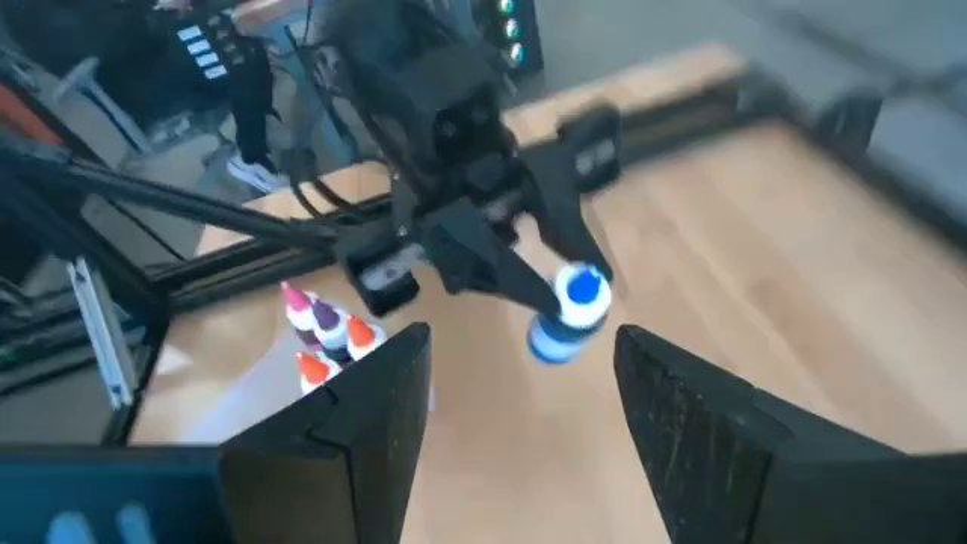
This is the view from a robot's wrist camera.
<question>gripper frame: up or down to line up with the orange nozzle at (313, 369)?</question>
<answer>down</answer>
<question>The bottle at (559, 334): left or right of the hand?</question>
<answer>right</answer>
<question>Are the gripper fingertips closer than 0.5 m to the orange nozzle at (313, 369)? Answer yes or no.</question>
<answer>yes</answer>
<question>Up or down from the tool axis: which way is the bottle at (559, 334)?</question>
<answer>down</answer>
